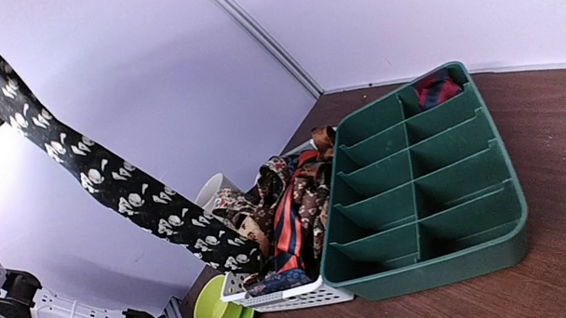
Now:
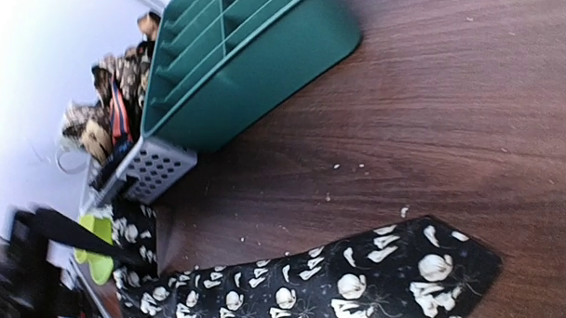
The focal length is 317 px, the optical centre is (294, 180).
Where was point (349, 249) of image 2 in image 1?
out of view
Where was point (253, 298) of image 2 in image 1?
out of view
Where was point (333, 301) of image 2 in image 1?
out of view
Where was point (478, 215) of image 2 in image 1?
out of view
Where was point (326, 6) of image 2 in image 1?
[518, 240]
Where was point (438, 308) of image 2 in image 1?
out of view
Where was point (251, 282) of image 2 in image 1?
out of view
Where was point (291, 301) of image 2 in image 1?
out of view
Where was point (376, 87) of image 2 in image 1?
[527, 305]
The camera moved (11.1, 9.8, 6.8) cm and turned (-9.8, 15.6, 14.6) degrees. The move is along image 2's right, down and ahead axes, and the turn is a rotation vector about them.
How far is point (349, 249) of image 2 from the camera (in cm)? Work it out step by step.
Same point in image 1: out of view, so can't triangulate
Depth by eye ≈ 20.2 cm
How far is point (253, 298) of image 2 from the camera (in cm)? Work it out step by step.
Same point in image 1: out of view, so can't triangulate
Depth by eye ≈ 23.9 cm
